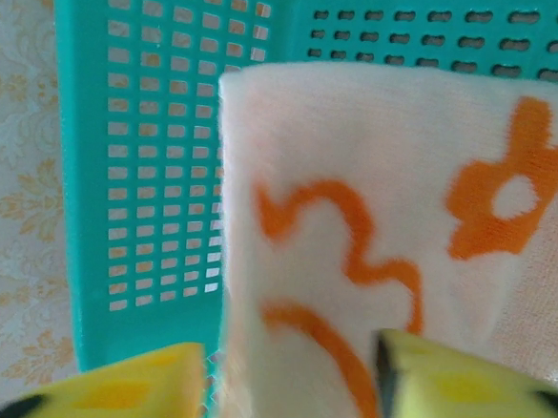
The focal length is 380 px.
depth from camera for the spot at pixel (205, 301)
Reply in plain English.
The spot at pixel (205, 301) lies at roughly 0.23m from the camera.

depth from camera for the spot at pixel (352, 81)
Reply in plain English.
The spot at pixel (352, 81) lies at roughly 0.14m from the camera.

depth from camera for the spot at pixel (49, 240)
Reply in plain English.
The spot at pixel (49, 240) lies at roughly 0.25m from the camera.

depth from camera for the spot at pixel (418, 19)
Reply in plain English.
The spot at pixel (418, 19) lies at roughly 0.15m from the camera.

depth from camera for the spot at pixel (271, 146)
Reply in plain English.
The spot at pixel (271, 146) lies at roughly 0.13m from the camera.

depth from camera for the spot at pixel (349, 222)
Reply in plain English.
The spot at pixel (349, 222) lies at roughly 0.14m from the camera.

